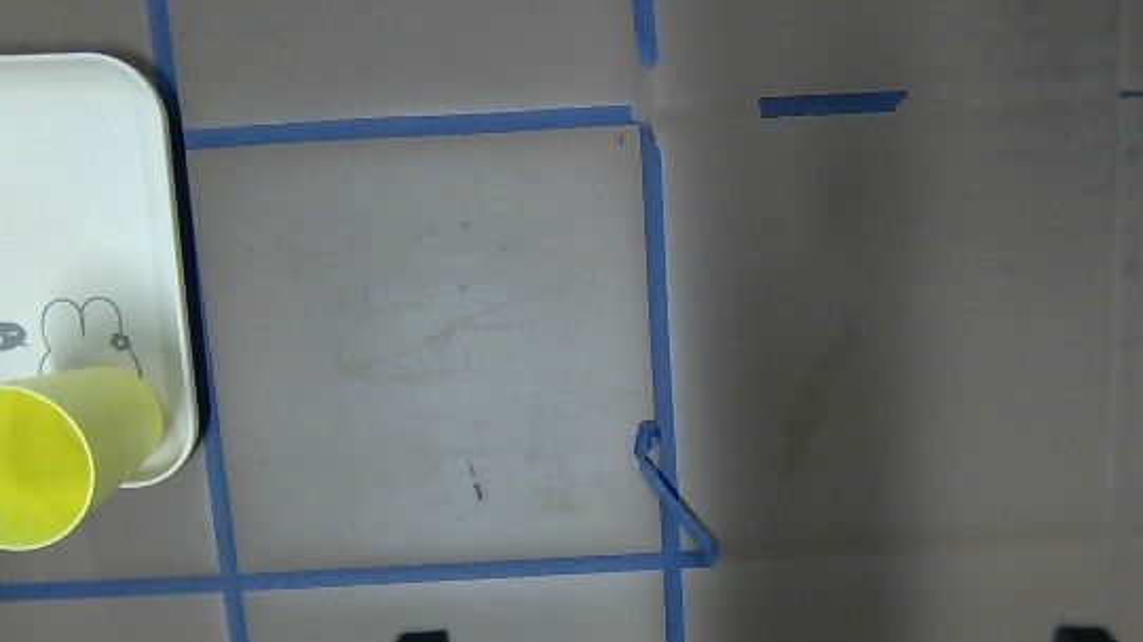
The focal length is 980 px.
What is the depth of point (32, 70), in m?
0.482
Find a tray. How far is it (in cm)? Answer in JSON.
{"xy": [85, 182], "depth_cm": 49.2}
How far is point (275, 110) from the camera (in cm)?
49.0
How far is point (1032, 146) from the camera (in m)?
0.496
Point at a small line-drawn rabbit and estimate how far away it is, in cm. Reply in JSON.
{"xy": [83, 338], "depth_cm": 50.5}
